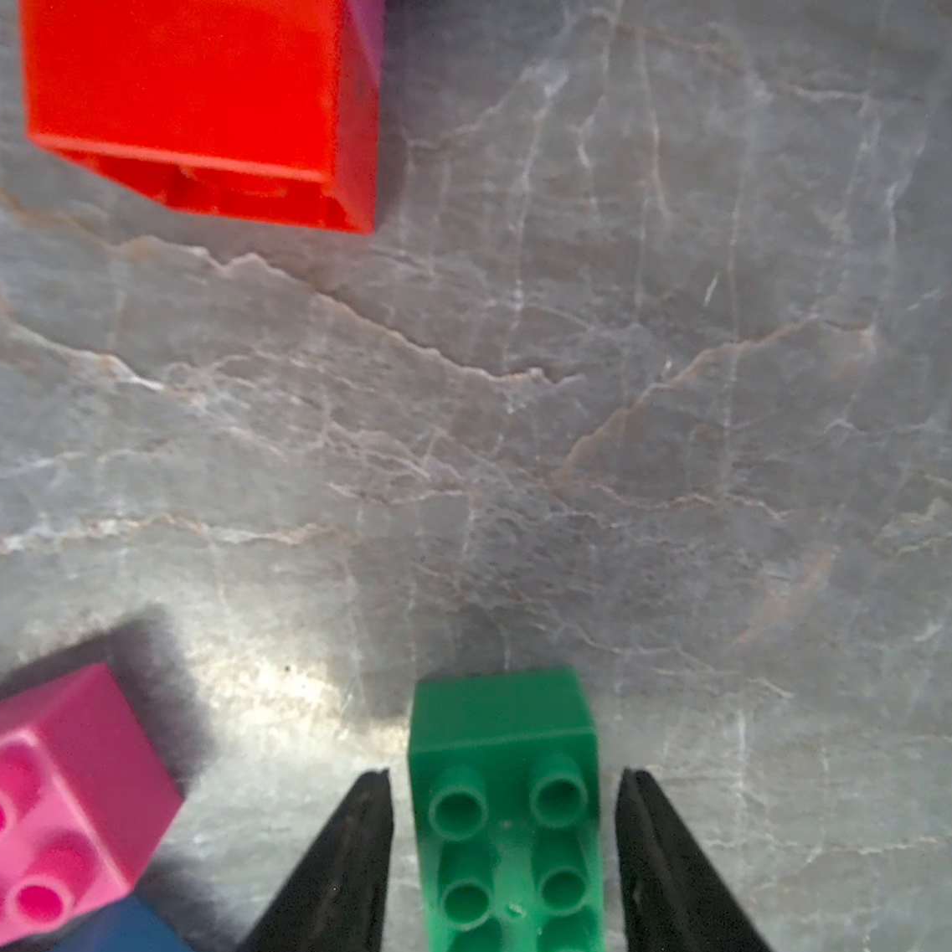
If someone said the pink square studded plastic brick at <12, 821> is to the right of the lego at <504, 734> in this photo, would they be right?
No
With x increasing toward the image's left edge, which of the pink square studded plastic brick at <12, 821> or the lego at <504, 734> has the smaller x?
The lego
